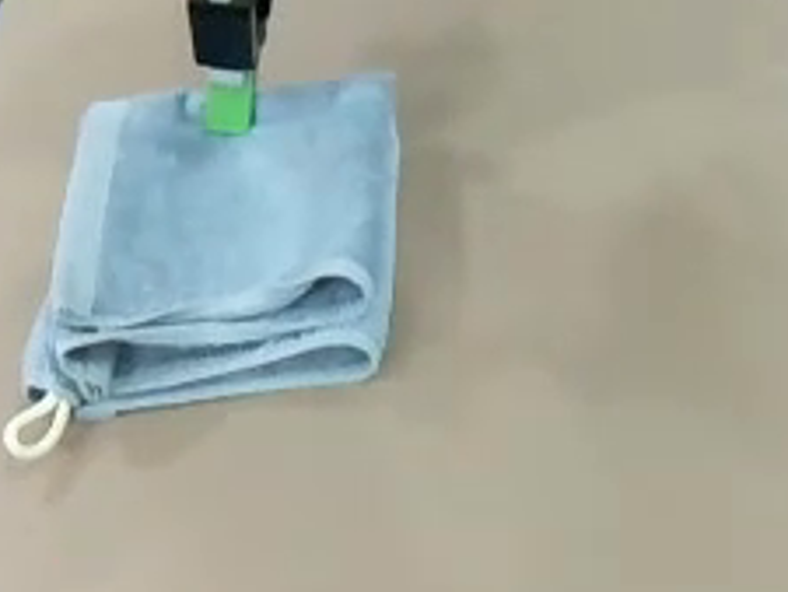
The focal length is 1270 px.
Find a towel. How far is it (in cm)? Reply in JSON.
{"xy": [222, 260], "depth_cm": 54.0}
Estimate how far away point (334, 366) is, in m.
0.52
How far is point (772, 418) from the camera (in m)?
0.48
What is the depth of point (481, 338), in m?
0.53
